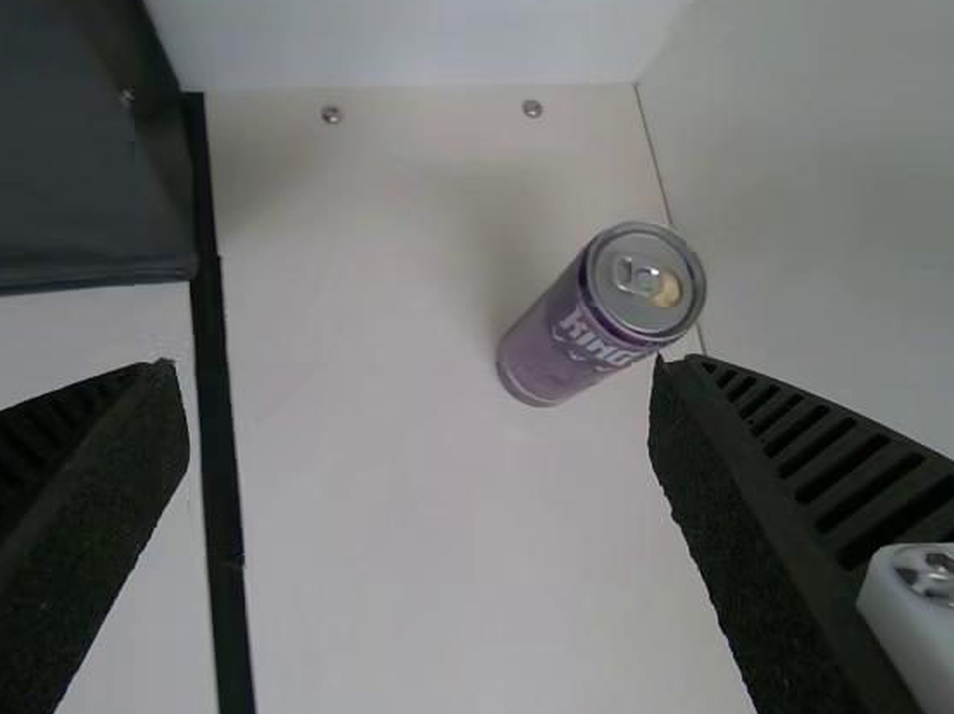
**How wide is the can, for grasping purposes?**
5.1cm

